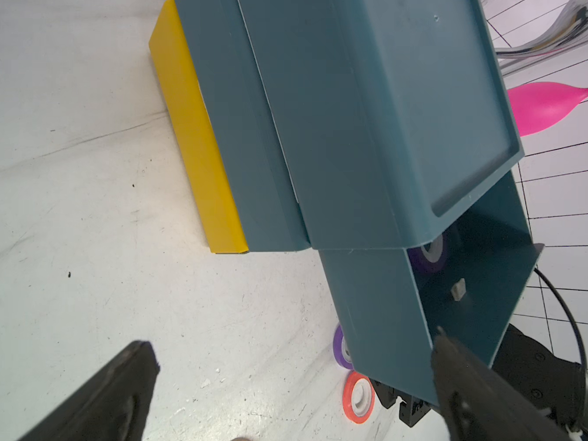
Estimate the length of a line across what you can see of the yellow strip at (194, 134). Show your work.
Actual size ~ 19.5 cm
Edges: (159, 16), (229, 252)
Apparent size = sqrt((229 - 159)**2 + (252 - 16)**2) = 246 px
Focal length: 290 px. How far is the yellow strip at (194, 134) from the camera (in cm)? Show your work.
Distance from the camera = focal length * actual size / apparent size = 290 * 19.5 / 246 = 23.0 cm
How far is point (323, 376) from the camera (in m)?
0.364
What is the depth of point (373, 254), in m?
0.148
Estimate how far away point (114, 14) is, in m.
0.277
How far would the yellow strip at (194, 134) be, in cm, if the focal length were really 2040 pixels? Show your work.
Distance from the camera = focal length * actual size / apparent size = 2040 * 19.5 / 246 = 161.7 cm
